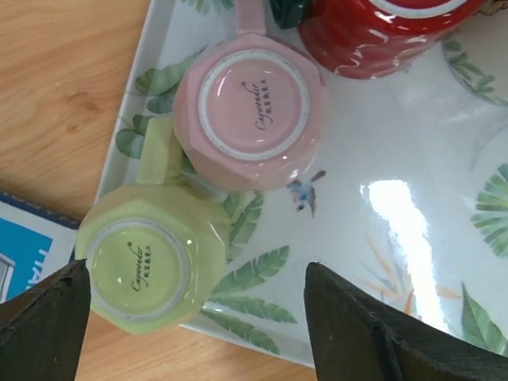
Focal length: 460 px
Pulling a string tight with the pink mug at [252, 98] as the anchor and the yellow-green mug at [153, 228] as the far end, which way does it stretch in the image, right or left?
left

If the arm must grab whichever item is horizontally nearer the left edge of the image, which does it take, the yellow-green mug at [153, 228] or the pink mug at [252, 98]?
the yellow-green mug

